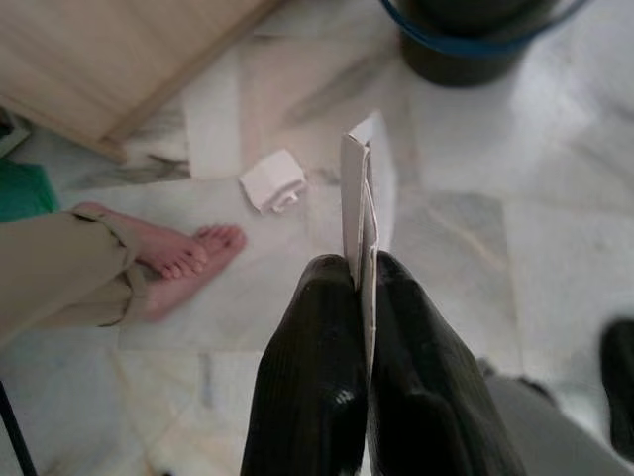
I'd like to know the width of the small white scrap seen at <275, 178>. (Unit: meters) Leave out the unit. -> 0.107
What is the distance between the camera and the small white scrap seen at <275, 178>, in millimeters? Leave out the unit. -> 701
